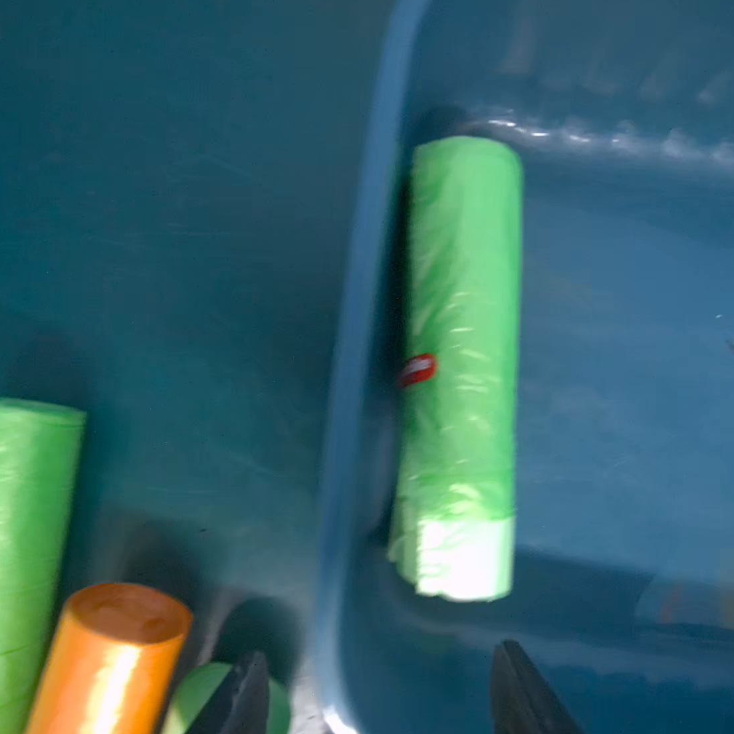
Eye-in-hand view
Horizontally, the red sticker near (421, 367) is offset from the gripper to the right.
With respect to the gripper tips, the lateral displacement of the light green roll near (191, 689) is 7.0 cm to the left.
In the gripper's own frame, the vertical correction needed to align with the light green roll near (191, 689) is 8.5 cm down.
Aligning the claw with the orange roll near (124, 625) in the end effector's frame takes 9.1 cm to the left and 5.6 cm down.
